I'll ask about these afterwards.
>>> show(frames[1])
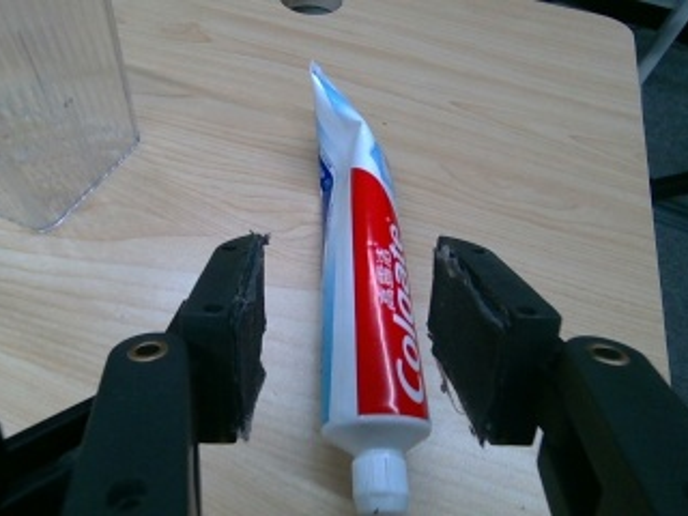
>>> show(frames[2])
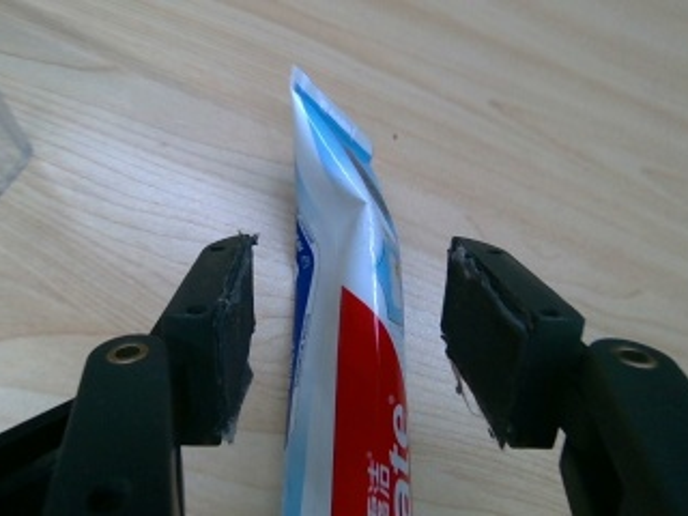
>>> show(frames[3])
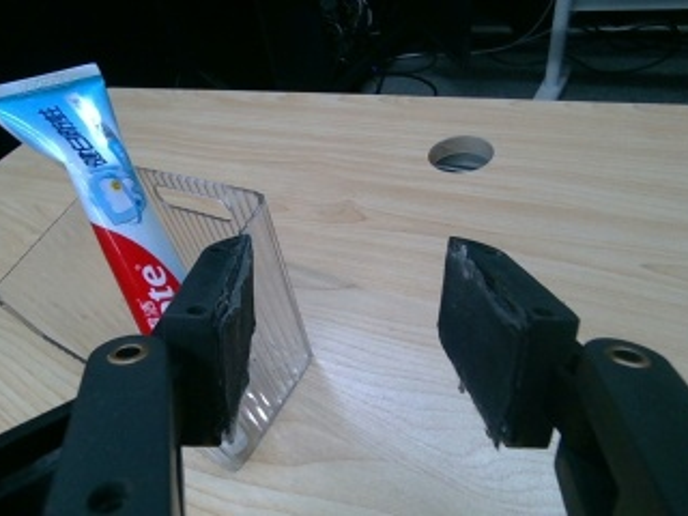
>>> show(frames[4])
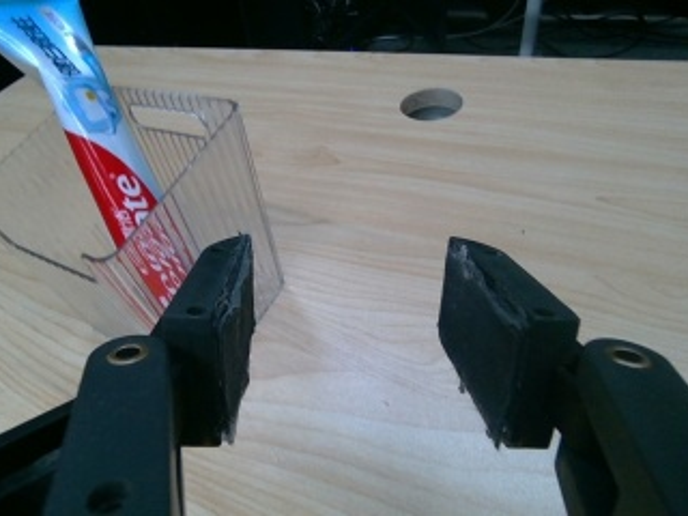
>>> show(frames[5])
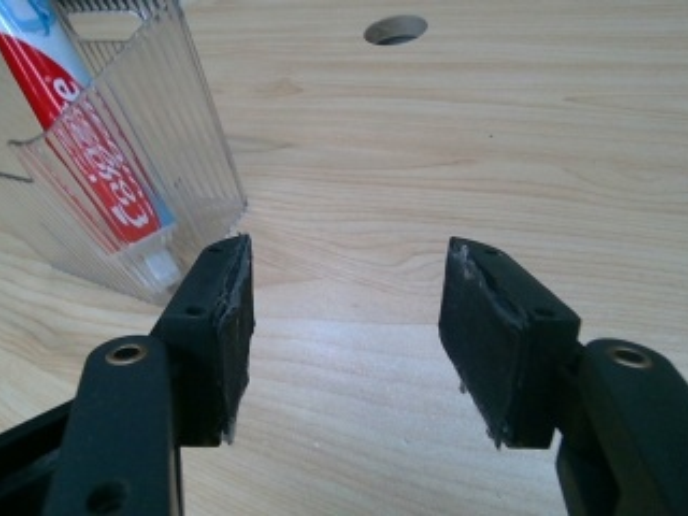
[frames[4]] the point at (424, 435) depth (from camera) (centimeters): 21.0
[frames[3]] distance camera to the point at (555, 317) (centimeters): 7.4
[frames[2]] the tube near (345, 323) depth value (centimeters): 12.8
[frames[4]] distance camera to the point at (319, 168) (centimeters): 35.1
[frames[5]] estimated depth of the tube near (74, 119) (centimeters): 15.2
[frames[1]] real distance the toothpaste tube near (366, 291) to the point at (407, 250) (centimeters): 6.9
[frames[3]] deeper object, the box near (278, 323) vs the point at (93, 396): box near (278, 323)
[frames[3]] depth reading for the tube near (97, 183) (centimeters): 19.9
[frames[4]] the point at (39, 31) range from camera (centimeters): 20.7
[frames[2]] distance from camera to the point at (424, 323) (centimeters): 17.6
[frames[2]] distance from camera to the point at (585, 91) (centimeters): 23.3
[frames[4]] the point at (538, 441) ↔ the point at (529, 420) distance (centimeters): 0.5
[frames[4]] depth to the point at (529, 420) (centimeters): 8.0
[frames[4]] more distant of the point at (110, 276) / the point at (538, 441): point at (110, 276)
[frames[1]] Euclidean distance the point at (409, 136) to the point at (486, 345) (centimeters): 22.1
